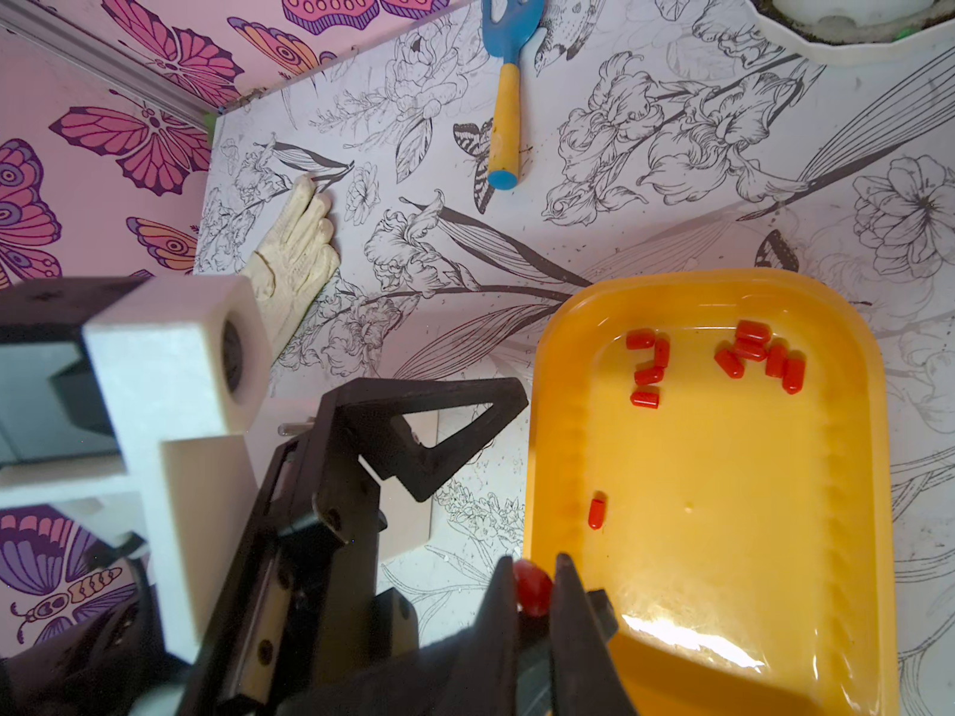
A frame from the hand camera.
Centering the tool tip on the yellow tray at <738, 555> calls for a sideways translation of 0.12 meters right.
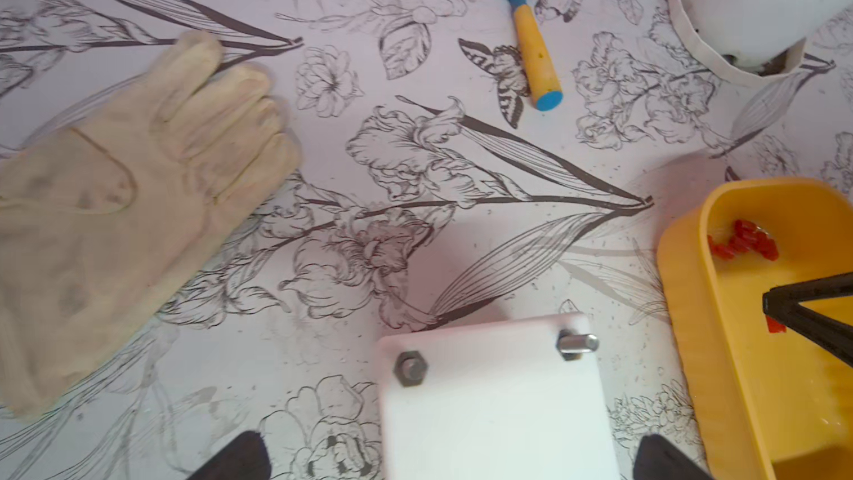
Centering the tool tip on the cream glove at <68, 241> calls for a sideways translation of 0.25 meters left.
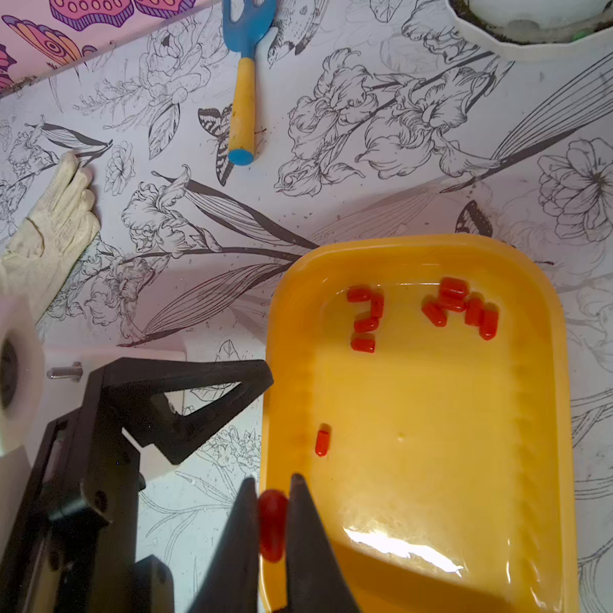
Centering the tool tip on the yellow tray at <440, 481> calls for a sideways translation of 0.12 meters right.
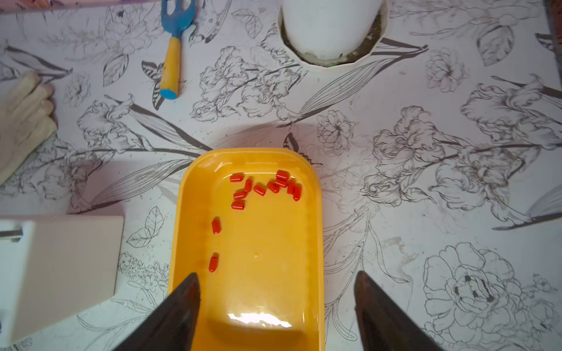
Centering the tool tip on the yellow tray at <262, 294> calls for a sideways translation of 0.02 meters left.
